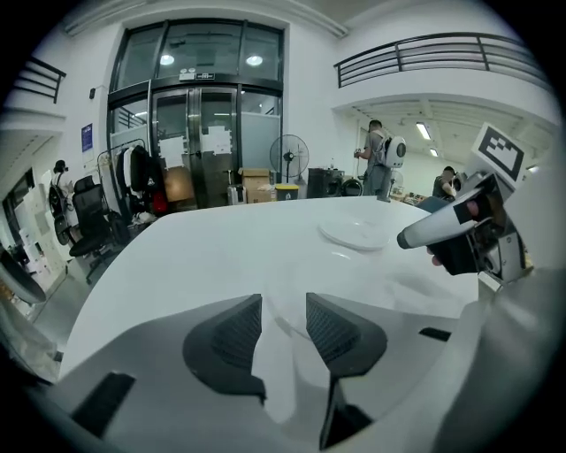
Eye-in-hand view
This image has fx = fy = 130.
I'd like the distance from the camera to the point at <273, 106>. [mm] 2262 millimeters
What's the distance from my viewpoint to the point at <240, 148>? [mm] 2342 millimeters
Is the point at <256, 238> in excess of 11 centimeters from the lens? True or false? True
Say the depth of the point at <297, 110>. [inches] 86.2 inches
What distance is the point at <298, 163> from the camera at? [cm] 267.8 centimeters
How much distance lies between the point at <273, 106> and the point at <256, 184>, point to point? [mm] 1821 millimeters
